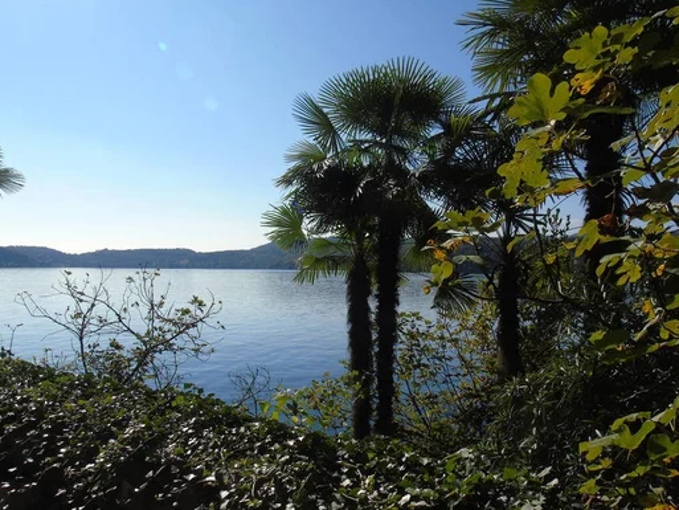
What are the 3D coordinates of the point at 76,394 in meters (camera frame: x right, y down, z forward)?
(-2.41, 1.28, 4.53)

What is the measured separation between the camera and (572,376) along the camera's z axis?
3344 millimetres

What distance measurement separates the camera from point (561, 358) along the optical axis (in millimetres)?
3616

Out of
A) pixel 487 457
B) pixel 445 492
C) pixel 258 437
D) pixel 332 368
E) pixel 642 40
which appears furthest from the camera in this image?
pixel 332 368

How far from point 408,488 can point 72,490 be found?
239 centimetres

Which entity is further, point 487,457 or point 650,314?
point 487,457

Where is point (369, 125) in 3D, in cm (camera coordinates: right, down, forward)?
(51, -215, 816)

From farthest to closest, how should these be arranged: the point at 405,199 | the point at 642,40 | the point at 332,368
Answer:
1. the point at 332,368
2. the point at 405,199
3. the point at 642,40

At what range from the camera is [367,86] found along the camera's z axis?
787cm

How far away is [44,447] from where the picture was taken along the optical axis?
3.86 metres

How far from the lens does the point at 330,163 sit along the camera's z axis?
307 inches

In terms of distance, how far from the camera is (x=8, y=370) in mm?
5517

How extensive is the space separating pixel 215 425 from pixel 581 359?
2689 mm

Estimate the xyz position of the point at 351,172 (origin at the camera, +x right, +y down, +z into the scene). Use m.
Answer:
(0.20, -1.32, 7.88)

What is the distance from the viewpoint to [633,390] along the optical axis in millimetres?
3042

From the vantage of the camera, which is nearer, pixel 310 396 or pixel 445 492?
pixel 445 492

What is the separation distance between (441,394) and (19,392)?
566 cm

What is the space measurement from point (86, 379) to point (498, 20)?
6063 mm

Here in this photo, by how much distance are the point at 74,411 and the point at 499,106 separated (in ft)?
18.4

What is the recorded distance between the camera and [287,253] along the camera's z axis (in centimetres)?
975

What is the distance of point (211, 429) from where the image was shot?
11.5 ft

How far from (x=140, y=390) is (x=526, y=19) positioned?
581cm

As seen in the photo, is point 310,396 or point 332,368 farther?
point 332,368
